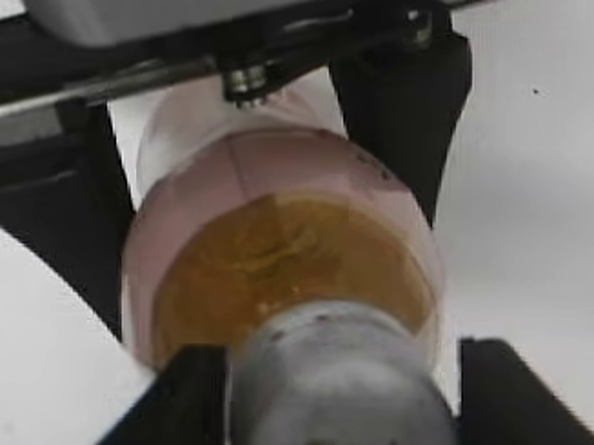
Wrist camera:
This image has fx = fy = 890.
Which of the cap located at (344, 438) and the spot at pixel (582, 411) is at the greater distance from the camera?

The spot at pixel (582, 411).

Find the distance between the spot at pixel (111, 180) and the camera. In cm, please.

18.7cm.

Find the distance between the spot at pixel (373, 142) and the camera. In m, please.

0.193m.

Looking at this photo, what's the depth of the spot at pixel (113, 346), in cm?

32.8cm.

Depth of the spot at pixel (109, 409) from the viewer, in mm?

333mm.

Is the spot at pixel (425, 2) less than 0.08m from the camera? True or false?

False.

